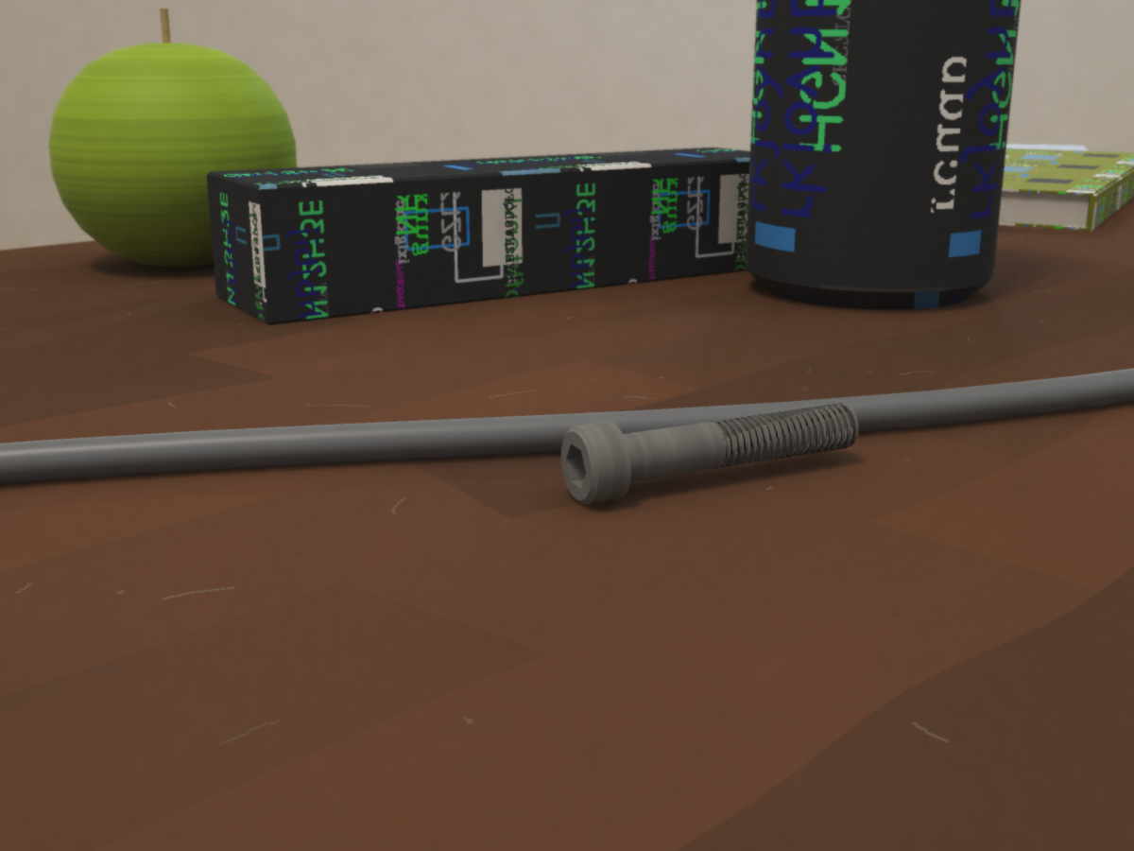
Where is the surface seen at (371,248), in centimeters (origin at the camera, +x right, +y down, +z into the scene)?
(-5.2, -4.7, 33.2)

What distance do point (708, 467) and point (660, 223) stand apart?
0.621ft

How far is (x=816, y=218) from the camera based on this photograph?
1.106 ft

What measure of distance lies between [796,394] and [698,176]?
0.14m

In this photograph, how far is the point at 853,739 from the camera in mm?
130

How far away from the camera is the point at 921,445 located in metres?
0.23

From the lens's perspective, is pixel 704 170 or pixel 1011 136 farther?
pixel 1011 136

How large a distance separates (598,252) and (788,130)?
66mm

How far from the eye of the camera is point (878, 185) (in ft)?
1.08

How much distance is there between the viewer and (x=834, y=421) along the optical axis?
0.21 meters

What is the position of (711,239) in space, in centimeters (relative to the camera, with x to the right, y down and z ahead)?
(4.5, -5.8, 39.1)

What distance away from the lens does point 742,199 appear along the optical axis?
39.4 cm

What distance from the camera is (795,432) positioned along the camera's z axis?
208mm

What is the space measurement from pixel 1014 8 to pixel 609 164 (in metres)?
0.12

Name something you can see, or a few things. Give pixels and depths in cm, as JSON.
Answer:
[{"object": "bolt", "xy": [695, 447], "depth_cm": 20.0}]

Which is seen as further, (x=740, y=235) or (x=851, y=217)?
(x=740, y=235)

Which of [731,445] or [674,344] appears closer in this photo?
[731,445]

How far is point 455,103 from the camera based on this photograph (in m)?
2.82
